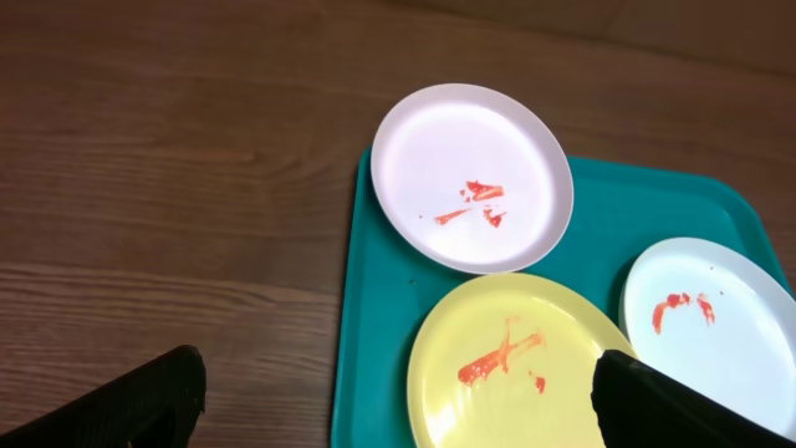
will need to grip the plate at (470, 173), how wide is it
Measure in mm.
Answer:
184
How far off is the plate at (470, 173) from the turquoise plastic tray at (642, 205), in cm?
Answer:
18.9
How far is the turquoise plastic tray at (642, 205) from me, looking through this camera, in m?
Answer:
0.412
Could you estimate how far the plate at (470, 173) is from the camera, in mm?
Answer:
376
